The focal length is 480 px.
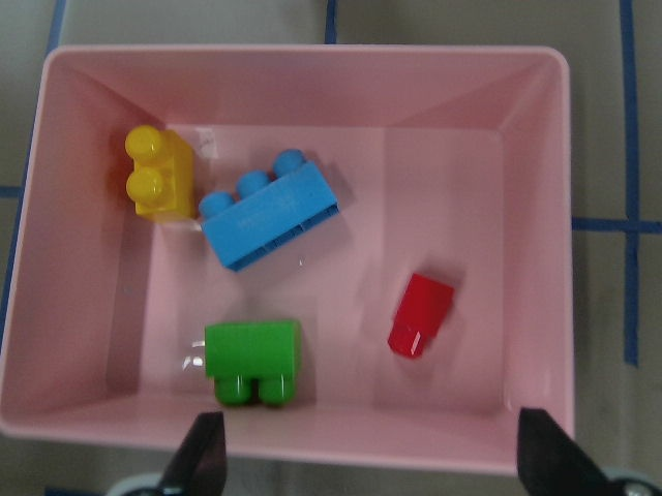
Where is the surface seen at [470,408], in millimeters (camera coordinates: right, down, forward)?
(107, 126, 376)

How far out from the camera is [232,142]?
40.2 cm

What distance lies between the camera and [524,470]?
14.0 centimetres

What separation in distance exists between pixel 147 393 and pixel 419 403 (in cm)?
21.9

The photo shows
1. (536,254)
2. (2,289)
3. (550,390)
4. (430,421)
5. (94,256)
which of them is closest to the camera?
(550,390)

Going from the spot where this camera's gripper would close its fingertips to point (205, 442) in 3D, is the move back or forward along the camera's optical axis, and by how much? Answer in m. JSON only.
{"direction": "back", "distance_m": 0.034}

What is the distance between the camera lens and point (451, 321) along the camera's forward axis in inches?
14.96

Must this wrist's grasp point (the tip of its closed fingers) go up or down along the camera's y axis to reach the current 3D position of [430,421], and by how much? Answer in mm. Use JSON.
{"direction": "down", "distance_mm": 67}

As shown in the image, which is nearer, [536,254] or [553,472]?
[553,472]

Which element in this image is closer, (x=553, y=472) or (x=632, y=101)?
(x=553, y=472)

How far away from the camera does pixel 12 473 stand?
1.298 feet

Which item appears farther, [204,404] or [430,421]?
[204,404]

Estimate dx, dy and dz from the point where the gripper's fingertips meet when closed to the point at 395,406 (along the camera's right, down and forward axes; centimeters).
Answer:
(3.7, 6.8, 21.9)

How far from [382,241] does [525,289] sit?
114 millimetres

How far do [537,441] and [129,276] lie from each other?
0.351 m

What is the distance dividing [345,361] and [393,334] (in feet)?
0.147

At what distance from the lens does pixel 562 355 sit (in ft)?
0.916

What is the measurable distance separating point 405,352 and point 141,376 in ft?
0.706

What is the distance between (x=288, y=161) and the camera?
370 mm

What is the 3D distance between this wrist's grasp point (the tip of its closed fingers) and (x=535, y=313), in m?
0.202

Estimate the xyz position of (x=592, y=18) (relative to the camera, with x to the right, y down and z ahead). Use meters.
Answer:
(0.212, -0.189, 0.392)

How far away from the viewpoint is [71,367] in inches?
13.81

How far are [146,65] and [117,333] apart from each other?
0.212 metres

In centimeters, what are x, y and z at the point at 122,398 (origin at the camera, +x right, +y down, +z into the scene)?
(-16.6, 11.9, 38.0)

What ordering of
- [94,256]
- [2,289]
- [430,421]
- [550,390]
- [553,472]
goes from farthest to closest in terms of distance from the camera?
[2,289] → [94,256] → [430,421] → [550,390] → [553,472]

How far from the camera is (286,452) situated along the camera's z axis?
277 mm

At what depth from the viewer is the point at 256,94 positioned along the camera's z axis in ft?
1.167
